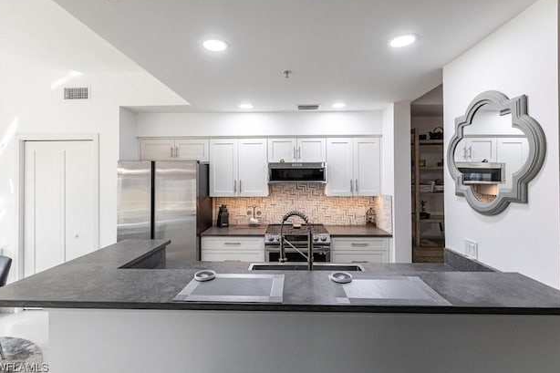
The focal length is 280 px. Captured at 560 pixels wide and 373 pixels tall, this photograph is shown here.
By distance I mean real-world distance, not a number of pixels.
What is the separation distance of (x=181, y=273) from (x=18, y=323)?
3.04 meters

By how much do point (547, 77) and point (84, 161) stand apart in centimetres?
414

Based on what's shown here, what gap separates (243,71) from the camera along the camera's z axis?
221 cm

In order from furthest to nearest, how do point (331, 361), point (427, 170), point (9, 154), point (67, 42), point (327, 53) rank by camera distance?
point (427, 170) > point (9, 154) > point (67, 42) > point (327, 53) > point (331, 361)

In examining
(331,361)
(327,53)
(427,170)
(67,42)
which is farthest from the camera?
(427,170)

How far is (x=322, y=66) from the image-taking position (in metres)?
2.10

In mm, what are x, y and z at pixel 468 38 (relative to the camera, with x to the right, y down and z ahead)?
(1152, -905, 1688)

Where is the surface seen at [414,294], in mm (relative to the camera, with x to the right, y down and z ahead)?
(596, 477, 1233)

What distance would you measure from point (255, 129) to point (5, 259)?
9.81 feet

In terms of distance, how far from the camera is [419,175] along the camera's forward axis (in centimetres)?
389

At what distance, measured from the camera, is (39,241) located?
3.30 metres

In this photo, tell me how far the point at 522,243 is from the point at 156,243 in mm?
2336

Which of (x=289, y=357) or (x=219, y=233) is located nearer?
(x=289, y=357)

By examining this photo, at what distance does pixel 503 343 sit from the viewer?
1.23 metres

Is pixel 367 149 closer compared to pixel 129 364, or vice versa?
pixel 129 364

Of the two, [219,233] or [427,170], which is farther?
[427,170]

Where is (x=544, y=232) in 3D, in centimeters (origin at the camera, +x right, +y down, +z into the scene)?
(126, 22, 133)

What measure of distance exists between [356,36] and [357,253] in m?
2.52

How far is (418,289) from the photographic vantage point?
1.29 metres

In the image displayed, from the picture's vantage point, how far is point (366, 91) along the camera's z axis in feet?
9.07

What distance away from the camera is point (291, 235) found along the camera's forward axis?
3367 millimetres

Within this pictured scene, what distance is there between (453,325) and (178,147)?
3.48 metres

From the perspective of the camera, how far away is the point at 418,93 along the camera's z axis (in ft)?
9.24
